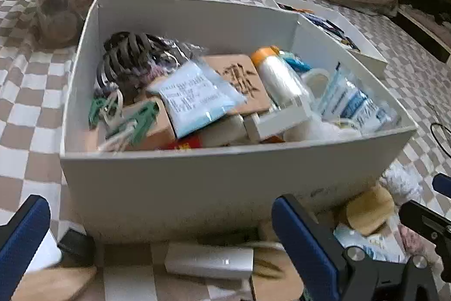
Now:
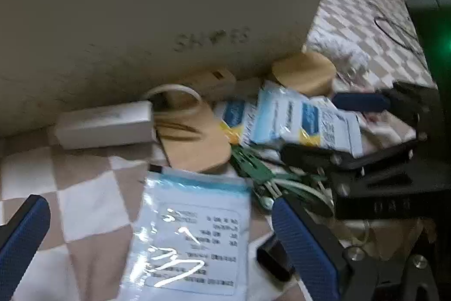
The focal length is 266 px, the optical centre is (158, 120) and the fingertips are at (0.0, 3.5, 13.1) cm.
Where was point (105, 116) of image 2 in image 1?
[214, 258]
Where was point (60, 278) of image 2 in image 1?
out of view
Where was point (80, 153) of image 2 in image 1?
[181, 278]
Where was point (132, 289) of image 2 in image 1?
out of view
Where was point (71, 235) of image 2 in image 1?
out of view
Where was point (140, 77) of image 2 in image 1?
[245, 219]
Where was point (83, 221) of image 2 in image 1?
out of view
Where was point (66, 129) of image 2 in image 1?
[177, 262]
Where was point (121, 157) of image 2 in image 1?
[217, 287]
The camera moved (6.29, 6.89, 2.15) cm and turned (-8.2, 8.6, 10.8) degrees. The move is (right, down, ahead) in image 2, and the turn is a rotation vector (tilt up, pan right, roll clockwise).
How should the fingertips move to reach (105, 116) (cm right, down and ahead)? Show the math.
In image 1: (214, 258)
Lens distortion: too large to triangulate
Depth by eye: about 16.6 cm
Right of the camera = (x - centre x) * depth / focal length = (105 - 158) * 16.6 / 266 = -3.3 cm
Down from the camera = (y - centre y) * depth / focal length = (116 - 120) * 16.6 / 266 = -0.2 cm
From the fingertips = (right, down, depth) - fingertips = (-3.3, -0.2, 16.6) - (0.0, 3.5, 13.1) = (-3.3, -3.7, 3.5) cm
Is that point where the fingertips would close? no
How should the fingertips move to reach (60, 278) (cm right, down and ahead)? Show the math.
In image 1: out of view, so can't triangulate
Depth by eye: about 11.8 cm
Right of the camera: about -5.3 cm
Down from the camera: about 8.5 cm
From the fingertips = (right, down, depth) - fingertips = (-5.3, 8.5, 11.8) - (0.0, 3.5, 13.1) = (-5.3, 5.0, -1.3) cm
Is that point where the fingertips would close? no
